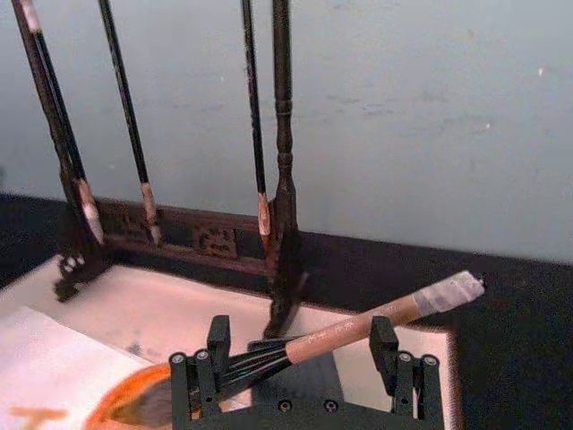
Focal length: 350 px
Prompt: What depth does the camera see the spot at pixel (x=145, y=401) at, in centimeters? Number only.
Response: 23.6

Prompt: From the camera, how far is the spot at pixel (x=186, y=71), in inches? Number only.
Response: 18.4

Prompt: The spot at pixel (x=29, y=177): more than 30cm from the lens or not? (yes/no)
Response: Yes

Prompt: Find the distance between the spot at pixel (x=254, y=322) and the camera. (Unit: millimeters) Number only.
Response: 345

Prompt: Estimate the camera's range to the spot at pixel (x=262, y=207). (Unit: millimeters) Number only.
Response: 289

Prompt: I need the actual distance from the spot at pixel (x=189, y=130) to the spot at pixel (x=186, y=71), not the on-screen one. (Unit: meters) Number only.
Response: 0.080

